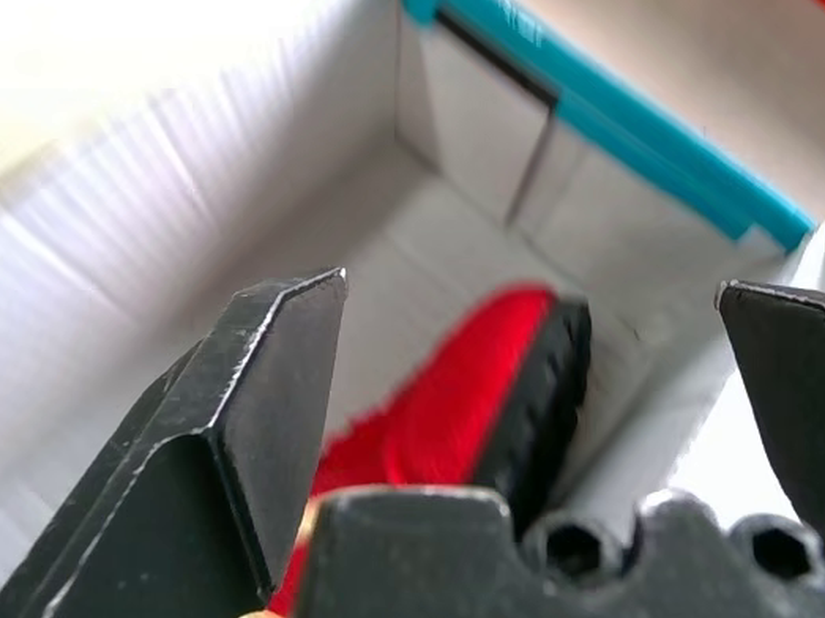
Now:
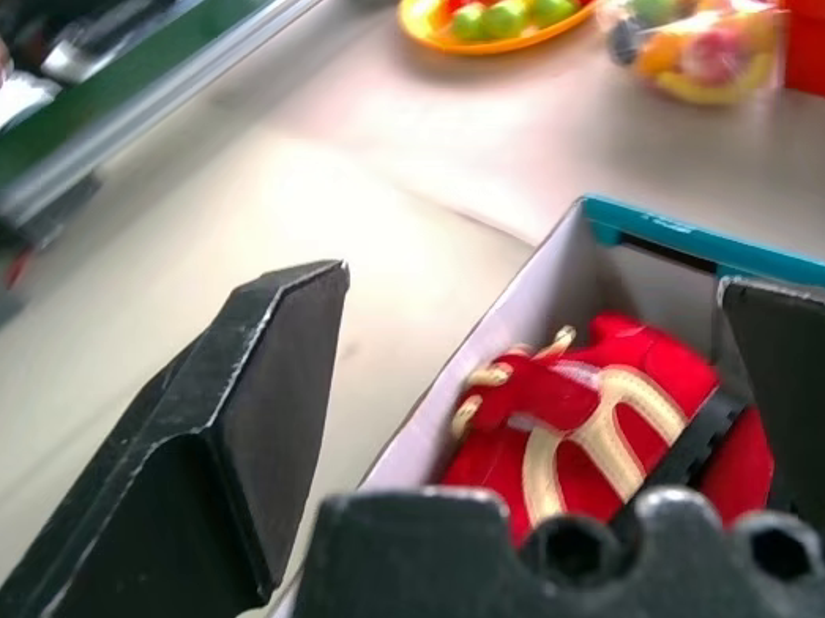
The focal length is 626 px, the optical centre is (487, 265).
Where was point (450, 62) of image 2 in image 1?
hidden
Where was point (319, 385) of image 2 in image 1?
on the gripper
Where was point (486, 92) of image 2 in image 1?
hidden
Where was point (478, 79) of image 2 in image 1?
hidden
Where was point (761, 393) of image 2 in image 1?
on the gripper
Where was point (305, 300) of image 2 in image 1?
on the gripper
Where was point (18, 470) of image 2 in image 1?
out of view
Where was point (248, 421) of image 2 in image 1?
on the gripper
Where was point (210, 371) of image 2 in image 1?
on the gripper
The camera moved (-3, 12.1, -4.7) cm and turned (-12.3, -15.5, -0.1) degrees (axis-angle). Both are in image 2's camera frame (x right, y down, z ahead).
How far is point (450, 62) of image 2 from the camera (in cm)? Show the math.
Same point in image 1: hidden, so can't triangulate
Estimated depth: about 49.3 cm
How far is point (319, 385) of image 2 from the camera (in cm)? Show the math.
Same point in image 1: it moves with the camera, so can't triangulate
Estimated depth: about 8.7 cm
